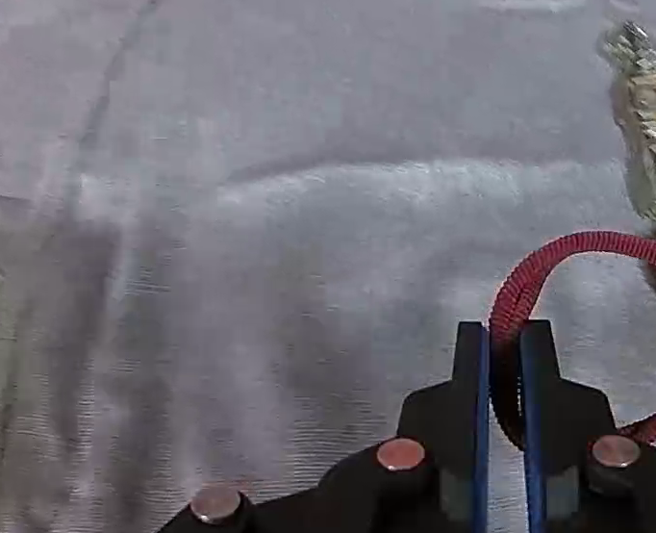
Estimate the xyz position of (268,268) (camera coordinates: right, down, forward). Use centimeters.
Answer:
(-2.1, 0.1, 20.7)

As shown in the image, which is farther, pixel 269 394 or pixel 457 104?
pixel 457 104

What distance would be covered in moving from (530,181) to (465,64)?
0.242ft

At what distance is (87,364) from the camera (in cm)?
20.2

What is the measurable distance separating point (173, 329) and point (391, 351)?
0.253ft

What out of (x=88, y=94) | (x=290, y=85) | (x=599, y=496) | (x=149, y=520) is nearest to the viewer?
(x=599, y=496)

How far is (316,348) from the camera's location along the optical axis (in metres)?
0.187

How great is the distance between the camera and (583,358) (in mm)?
166

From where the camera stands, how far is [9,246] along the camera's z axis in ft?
0.759

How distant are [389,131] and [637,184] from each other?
0.100 metres

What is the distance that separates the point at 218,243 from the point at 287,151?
48mm

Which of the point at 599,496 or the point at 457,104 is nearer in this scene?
the point at 599,496

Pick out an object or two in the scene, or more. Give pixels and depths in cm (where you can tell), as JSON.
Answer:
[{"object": "red bangle", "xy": [629, 296]}, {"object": "watch", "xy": [647, 123], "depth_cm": 20.7}, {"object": "grey blanket", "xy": [321, 65], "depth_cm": 26.3}]

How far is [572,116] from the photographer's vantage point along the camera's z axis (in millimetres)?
220

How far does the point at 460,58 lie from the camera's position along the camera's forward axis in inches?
9.88

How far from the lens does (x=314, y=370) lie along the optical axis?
183mm

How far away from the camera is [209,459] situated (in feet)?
0.572

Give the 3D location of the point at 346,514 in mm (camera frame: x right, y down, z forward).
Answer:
(1, 32, 73)
